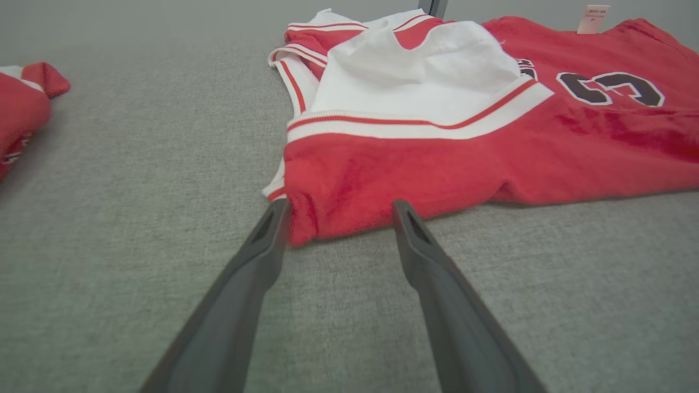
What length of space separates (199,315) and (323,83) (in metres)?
0.148

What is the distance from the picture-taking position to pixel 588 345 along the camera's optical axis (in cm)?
9.6

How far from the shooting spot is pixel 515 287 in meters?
0.108

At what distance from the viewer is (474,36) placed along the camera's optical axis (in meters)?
0.171

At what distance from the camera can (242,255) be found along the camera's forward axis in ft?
0.251

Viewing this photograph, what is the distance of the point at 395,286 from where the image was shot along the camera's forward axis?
0.348 feet

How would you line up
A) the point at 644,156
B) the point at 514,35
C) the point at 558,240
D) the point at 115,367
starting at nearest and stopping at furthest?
1. the point at 115,367
2. the point at 558,240
3. the point at 644,156
4. the point at 514,35

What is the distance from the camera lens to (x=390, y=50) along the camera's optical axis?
16.9 centimetres

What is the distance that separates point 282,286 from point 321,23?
0.827 feet

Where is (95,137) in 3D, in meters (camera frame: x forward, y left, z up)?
(0.151, 0.150, 0.031)

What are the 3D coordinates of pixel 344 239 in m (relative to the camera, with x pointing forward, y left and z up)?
(0.117, 0.003, -0.022)

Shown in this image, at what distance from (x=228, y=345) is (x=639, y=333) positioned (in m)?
0.149

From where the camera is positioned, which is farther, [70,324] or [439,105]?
[439,105]

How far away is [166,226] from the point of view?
0.117m

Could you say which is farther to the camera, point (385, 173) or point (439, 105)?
point (439, 105)

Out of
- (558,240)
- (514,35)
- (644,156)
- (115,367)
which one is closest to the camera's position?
(115,367)

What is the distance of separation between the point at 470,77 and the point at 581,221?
0.104 metres

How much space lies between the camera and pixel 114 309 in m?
0.096

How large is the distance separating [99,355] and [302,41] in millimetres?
235

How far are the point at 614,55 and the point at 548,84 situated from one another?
4.88 inches

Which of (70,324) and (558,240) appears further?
(558,240)

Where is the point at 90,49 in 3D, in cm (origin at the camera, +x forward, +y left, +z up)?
(24.3, 25.2, 13.7)

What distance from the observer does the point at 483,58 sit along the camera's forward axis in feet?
0.553
